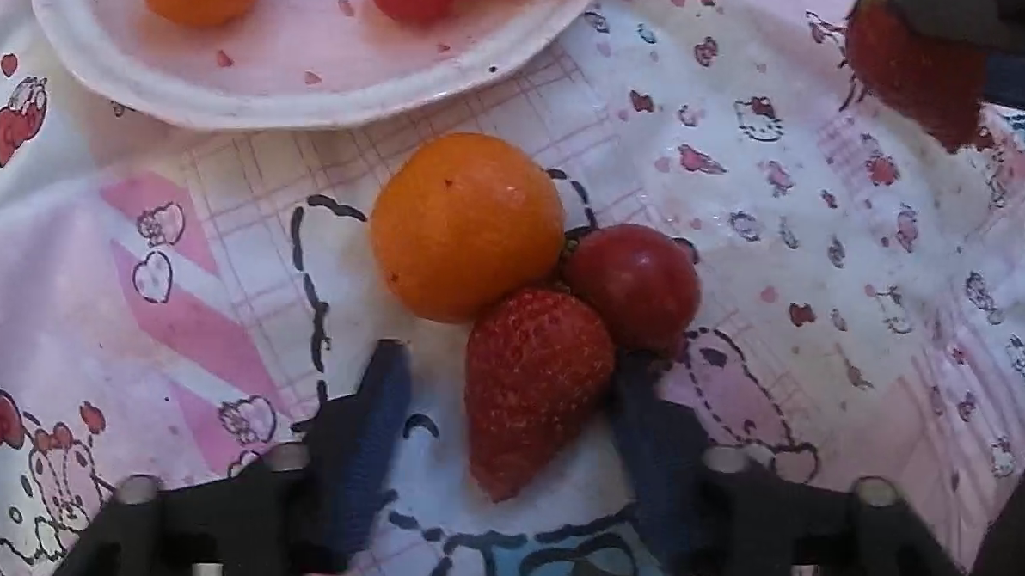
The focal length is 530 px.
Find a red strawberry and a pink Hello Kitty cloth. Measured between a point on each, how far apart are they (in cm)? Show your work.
Red strawberry: pixel (542, 356), depth: about 9.9 cm
Pink Hello Kitty cloth: pixel (69, 294), depth: about 9.9 cm
Gap across the image: about 11.7 cm
Depth gap = 9.9 - 9.9 = 0.0 cm
Total distance = sqrt(gap across the image^2 + depth gap^2) = sqrt(11.7^2 + 0.0^2) = 11.7 cm
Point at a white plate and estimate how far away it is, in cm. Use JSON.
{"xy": [312, 58], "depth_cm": 13.8}
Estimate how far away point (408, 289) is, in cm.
10.8
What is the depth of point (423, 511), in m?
0.101
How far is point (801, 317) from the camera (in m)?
0.134
